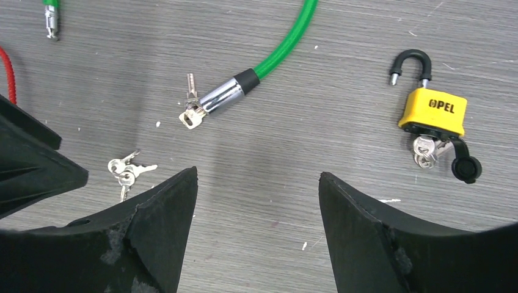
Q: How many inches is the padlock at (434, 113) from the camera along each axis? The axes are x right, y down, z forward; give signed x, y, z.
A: (6.0, -1.2, 9.0)
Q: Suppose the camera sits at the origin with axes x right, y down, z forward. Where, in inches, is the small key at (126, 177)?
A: (-5.2, 1.2, 10.2)
